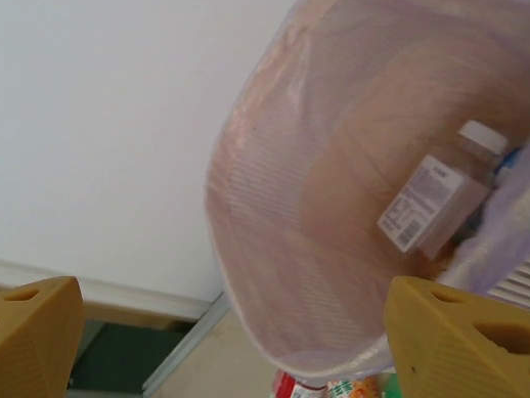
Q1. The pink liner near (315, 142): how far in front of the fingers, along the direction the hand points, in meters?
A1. approx. 0.294 meters

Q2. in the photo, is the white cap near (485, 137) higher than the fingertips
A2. yes

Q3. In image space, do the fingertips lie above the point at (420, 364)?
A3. yes

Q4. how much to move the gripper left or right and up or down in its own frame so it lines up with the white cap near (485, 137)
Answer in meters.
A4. right by 0.237 meters, down by 0.088 meters

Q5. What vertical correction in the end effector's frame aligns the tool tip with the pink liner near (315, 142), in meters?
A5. down by 0.102 meters

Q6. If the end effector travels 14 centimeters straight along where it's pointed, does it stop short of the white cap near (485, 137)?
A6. yes

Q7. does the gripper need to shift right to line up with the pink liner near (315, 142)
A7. yes

